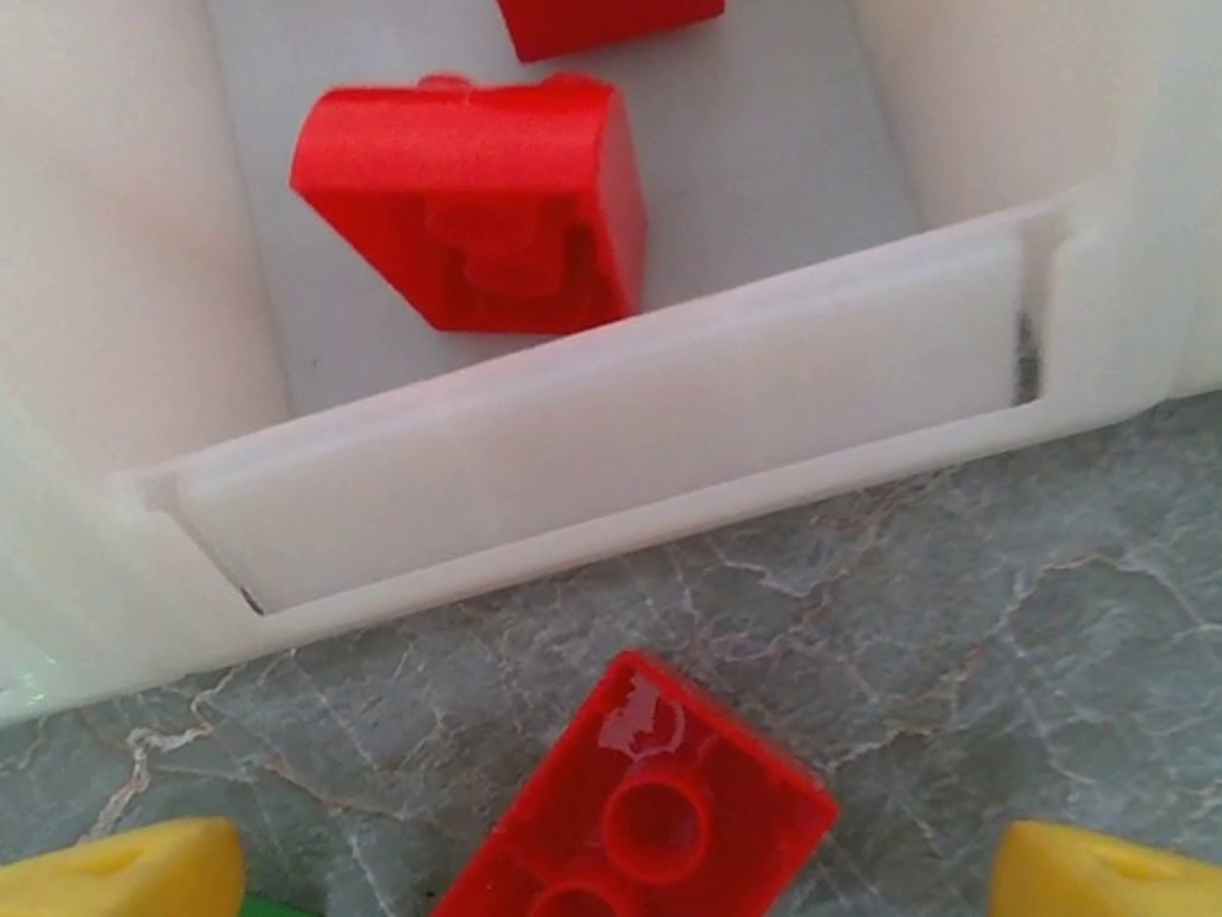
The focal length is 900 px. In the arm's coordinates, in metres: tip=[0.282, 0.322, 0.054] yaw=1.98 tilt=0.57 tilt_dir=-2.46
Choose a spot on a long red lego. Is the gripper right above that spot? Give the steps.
Long red lego: at (661, 824)
Where the gripper would land: (642, 831)
Error right in the image ~ 0.001 m
Error up in the image ~ 0.001 m
Image right, in the arm's axes = (cos(yaw), sin(yaw)) = (cos(1.98), sin(1.98)) = (-0.398, 0.917)
Image up, in the arm's axes = (-sin(yaw), cos(yaw)) = (-0.917, -0.398)
Move = error right * image right + error up * image up = 0.001 * (-0.398, 0.917) + 0.001 * (-0.917, -0.398) = (-0.001, 0.001) m
New position = tip + move = (0.282, 0.322) + (-0.001, 0.001) = (0.281, 0.323) m
Distance to move = sqrt((-0.001)**2 + 0.001**2) = 0.001 m
Lined up (within 0.02 m)? 0.001 < 0.02, so yes
